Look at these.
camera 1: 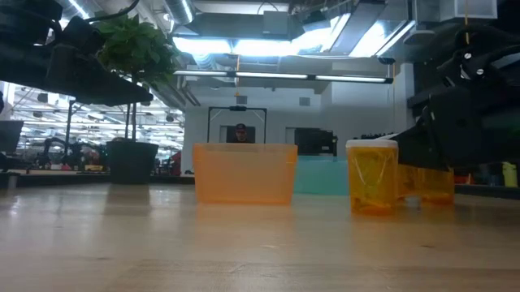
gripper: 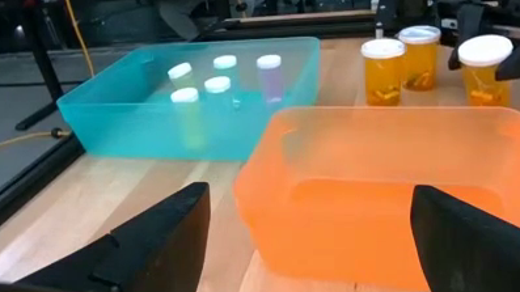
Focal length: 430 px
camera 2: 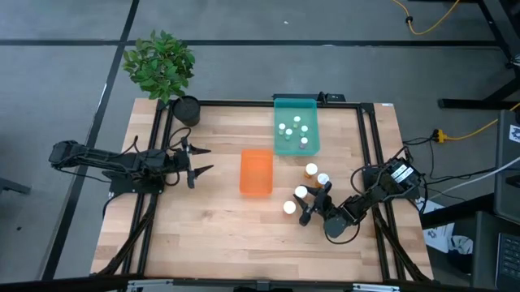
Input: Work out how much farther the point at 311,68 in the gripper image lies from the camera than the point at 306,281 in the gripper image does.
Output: about 6.9 inches
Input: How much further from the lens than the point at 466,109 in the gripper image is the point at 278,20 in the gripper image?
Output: about 18.9 inches
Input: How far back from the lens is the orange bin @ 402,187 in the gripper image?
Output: about 14.2 inches
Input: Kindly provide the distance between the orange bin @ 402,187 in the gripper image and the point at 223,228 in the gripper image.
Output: about 6.1 inches
